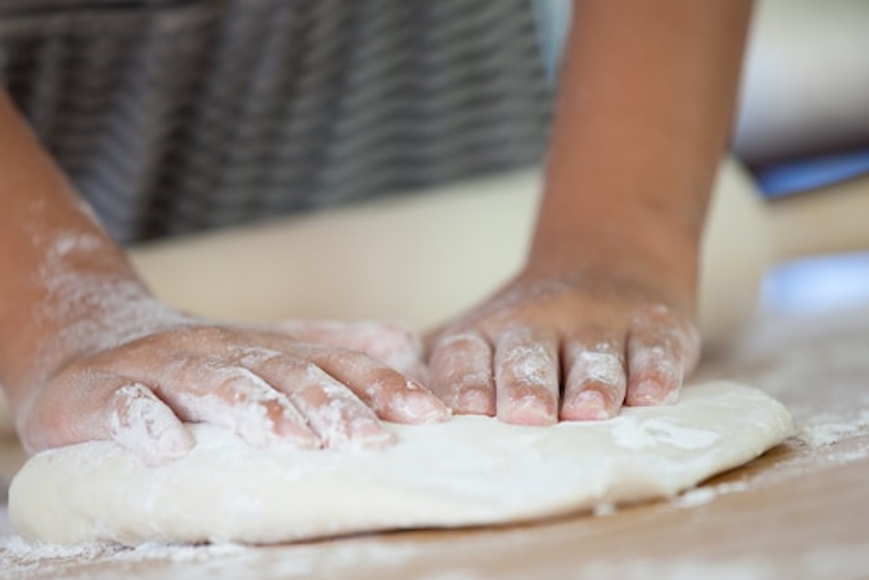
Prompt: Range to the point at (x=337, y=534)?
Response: Somewhere near 674 mm.

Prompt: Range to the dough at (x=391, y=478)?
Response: Somewhere near 660 mm.

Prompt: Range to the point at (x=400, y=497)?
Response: Somewhere near 654 mm.

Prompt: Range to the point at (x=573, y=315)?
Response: Somewhere near 787 mm.

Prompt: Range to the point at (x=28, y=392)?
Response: Somewhere near 780 mm.

